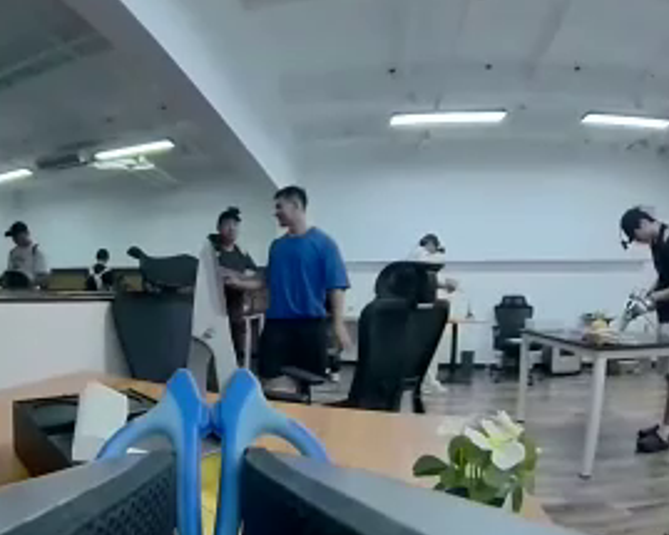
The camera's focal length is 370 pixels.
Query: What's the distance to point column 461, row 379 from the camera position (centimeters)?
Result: Around 451.1 centimeters.
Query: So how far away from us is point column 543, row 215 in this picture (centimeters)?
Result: About 495.7 centimeters.
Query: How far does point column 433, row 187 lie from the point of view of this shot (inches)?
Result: Close to 200.0 inches.
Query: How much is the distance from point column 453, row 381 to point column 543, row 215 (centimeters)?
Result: It's about 242.4 centimeters.
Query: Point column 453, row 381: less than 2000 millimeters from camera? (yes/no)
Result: no
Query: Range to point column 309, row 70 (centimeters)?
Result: Depth: 394.3 centimeters.
